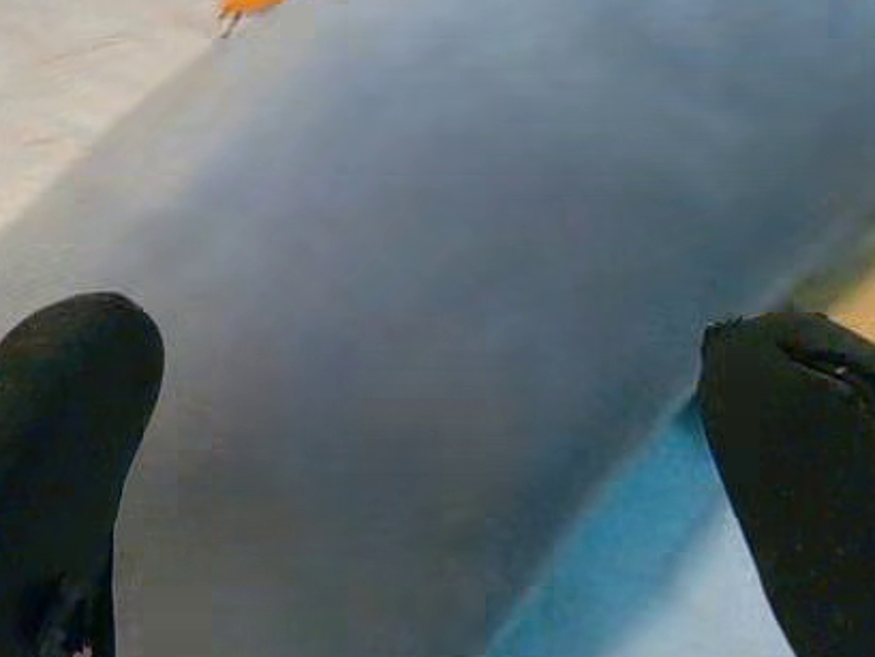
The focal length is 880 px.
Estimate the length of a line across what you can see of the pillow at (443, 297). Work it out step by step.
Real size ≈ 18.4 cm
Edge pixels: (218, 45), (603, 476)
Apparent size = √((603 - 218)² + (476 - 45)²) = 578 px
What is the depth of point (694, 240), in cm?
24.9
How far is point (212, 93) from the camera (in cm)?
27.7
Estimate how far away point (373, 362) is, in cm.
21.4
